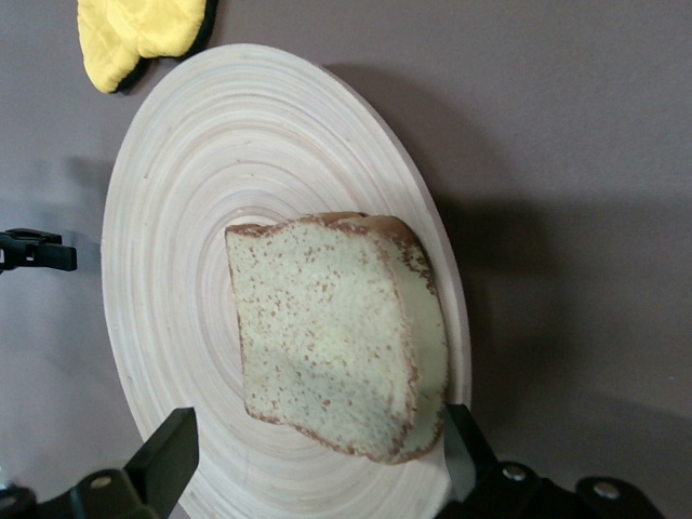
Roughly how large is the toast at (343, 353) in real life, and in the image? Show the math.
True size ≈ 10.6 cm
Opposite edges: (327, 214), (356, 455)
Apparent size = √((356 - 327)² + (455 - 214)²) = 243 px
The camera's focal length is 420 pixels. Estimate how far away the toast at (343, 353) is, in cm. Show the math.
Depth = focal length · true size / apparent size = 420 · 10.6 / 243 = 18.3 cm
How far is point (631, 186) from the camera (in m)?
0.153
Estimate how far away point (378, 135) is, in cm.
16.9
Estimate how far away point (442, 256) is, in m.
0.157
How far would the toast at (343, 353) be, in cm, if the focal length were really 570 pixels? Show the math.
Depth = focal length · true size / apparent size = 570 · 10.6 / 243 = 24.9 cm
